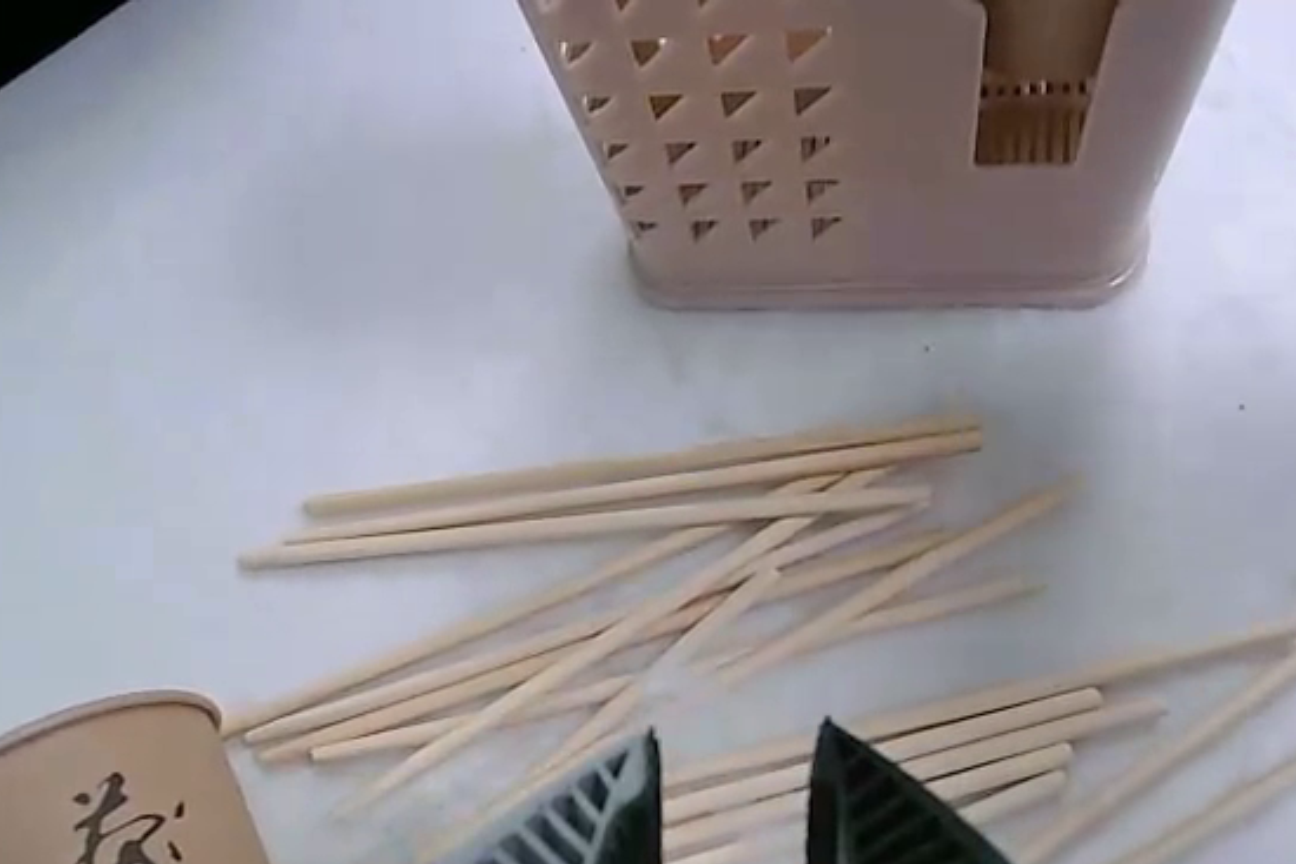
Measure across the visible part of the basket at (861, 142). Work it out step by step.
Real size ≈ 13.2 cm
Edge pixels: (590, 155), (1169, 155)
Size in pixels = 1169 - 590 = 579 px
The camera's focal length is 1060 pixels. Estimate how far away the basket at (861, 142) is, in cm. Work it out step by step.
Distance = focal length * real size / size in pixels = 1060 * 13.2 / 579 = 24.2 cm
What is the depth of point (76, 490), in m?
0.33
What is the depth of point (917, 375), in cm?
29.7
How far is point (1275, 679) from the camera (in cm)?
25.6
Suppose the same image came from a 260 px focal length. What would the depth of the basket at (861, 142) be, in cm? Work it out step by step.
Distance = focal length * real size / size in pixels = 260 * 13.2 / 579 = 5.9 cm
